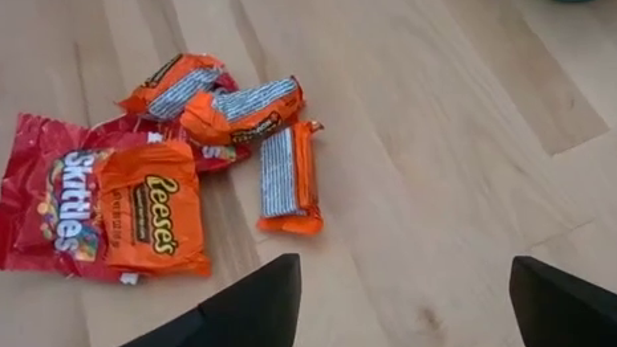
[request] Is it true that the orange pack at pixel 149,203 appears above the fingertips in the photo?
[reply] yes
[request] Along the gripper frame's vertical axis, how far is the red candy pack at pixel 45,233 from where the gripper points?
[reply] 39 millimetres down
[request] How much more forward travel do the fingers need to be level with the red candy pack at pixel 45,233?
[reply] 99 millimetres
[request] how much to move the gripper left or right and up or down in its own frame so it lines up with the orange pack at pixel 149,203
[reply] 128 millimetres to the left / 28 millimetres down
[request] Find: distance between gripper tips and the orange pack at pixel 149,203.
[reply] 173 millimetres
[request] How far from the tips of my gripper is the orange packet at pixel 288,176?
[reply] 142 millimetres
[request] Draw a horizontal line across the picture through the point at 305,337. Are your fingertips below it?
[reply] no
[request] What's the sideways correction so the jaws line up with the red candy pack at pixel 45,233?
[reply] 176 millimetres to the left
